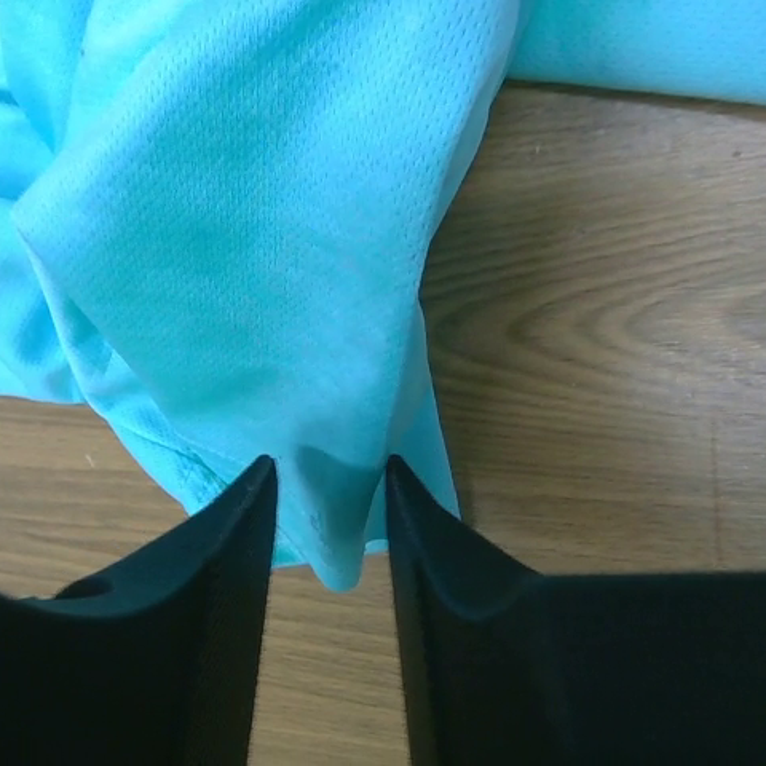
How far should you strafe to line up with the teal cloth at [160, 214] (m)? Return JSON. Positive means right.
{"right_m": -0.030}
how much further forward from fingertips to the teal cloth at [160, 214]
Give it in m. Return JSON.
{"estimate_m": 0.019}
